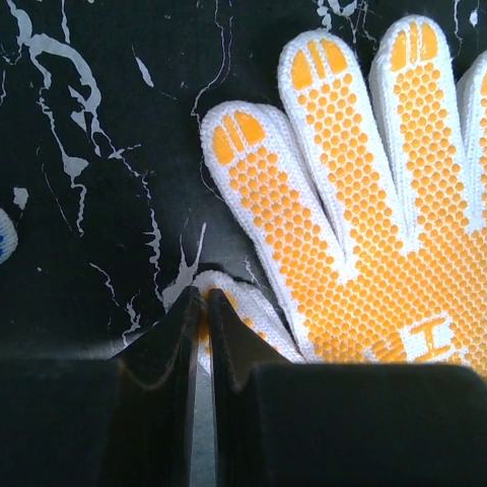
**Question:** Which side would I find the orange-dotted glove @ (x=378, y=218) on relative to my fingers, left or right? Reply in plain English.
**Answer:** For the orange-dotted glove @ (x=378, y=218), it's right.

**Question:** If the hand keeps moving straight where it points, how far until the fingertips are level with the orange-dotted glove @ (x=378, y=218)? [millimeters] Reply in plain English.
**Answer:** Still 22 mm.

